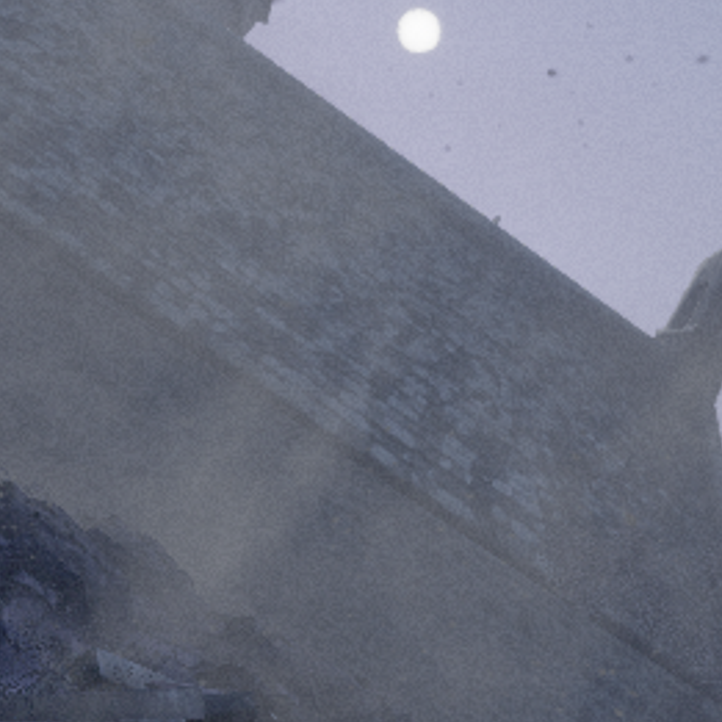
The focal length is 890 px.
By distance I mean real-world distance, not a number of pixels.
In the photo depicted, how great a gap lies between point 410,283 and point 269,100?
549 centimetres

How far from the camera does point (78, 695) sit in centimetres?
620

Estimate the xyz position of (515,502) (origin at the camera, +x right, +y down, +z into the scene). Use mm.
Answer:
(2581, 2185, 14628)

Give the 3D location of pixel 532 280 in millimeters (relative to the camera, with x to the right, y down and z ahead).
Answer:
(4008, -1898, 20007)

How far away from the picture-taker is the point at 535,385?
17111 millimetres

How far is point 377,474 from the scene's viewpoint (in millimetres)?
13572

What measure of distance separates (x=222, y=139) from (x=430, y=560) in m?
8.59

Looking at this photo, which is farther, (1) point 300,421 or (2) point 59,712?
(1) point 300,421

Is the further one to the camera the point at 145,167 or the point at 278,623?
the point at 145,167

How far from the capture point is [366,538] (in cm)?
1367

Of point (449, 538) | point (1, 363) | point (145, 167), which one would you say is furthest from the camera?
point (145, 167)

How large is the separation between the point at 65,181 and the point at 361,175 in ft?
22.7

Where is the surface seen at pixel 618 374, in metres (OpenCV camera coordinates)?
(5.72, 0.25, 19.17)

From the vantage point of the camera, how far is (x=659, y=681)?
564 inches

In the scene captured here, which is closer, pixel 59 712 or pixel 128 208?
pixel 59 712

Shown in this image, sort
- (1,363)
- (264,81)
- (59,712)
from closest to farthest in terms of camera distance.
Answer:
(59,712)
(1,363)
(264,81)

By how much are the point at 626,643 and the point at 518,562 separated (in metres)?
2.25

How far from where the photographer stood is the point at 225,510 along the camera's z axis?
527 inches

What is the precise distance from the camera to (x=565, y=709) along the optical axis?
14087 mm

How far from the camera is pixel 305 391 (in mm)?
13680

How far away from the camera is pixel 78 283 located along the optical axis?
13.1 metres

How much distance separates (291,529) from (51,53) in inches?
363

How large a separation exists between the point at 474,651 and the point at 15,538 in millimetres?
7818
